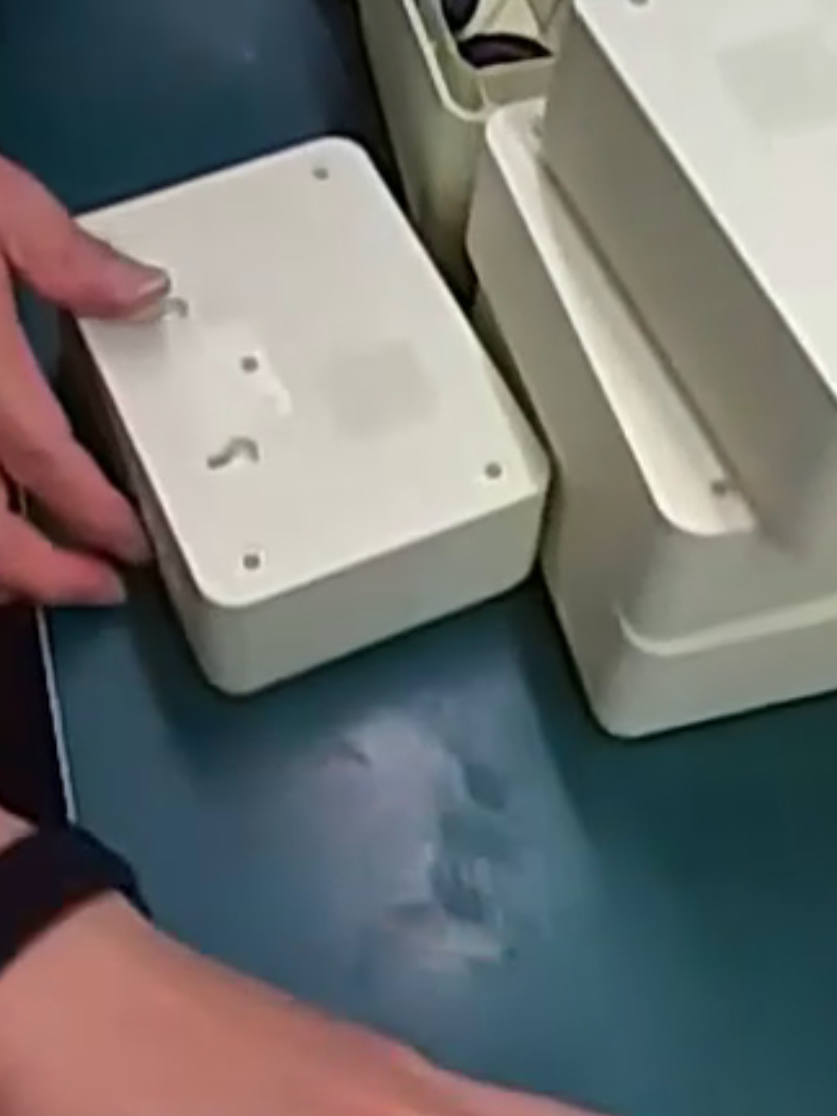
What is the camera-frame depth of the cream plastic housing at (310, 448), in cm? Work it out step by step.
Opposite edges: (199, 178), (402, 635)
Physical span parallel to the image plane ≈ 14.9 cm
Span in pixels = √((402 − 199)² + (635 − 178)²) = 500 px
Focal length ≈ 1680 px
Depth = focal length × physical span ÷ span in pixels = 1680 × 14.9 ÷ 500 = 50.1 cm
